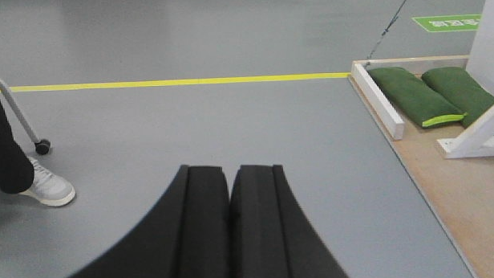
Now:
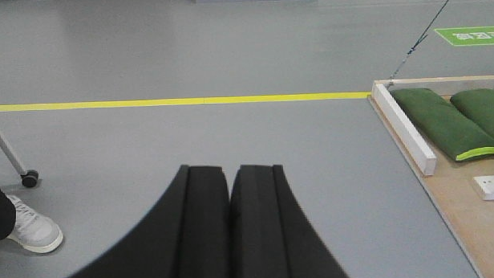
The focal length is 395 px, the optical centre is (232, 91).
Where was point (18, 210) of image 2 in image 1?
[35, 168]
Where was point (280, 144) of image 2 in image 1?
[267, 116]
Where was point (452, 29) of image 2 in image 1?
[429, 17]
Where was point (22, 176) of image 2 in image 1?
[36, 144]
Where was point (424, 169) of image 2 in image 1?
[394, 134]
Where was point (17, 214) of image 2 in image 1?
[35, 173]
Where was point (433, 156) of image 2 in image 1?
[402, 122]
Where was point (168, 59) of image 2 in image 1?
[164, 46]
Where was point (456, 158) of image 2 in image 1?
[423, 124]
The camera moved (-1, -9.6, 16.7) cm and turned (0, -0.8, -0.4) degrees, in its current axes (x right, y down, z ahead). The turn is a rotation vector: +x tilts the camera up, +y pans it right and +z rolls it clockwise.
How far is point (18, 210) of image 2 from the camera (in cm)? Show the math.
In image 1: (35, 168)
Lens distortion: small
Corrected for the turn = (35, 168) rotated by (0, 0.8, 0.4) degrees = (41, 166)
Disparity in y = 166 - 210 = -44 px
Pixels from centre = 166 - 91 = 75 px
Depth = (focal length * move down - pixels from centre * move ahead) / disparity = (395 * (-9.6) - 75 * 16.7) / (-44) = (-3792 - 1252.5) / (-44) = -5044.5 / (-44) = 114.6 cm
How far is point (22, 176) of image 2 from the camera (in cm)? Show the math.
In image 1: (36, 144)
Lens distortion: small
Corrected for the turn = (36, 144) rotated by (0, 0.8, 0.4) degrees = (42, 142)
Disparity in y = 142 - 176 = -34 px
Pixels from centre = 142 - 91 = 51 px
Depth = (focal length * move down - pixels from centre * move ahead) / disparity = (395 * (-9.6) - 51 * 16.7) / (-34) = (-3792 - 851.7) / (-34) = -4643.7 / (-34) = 136.6 cm
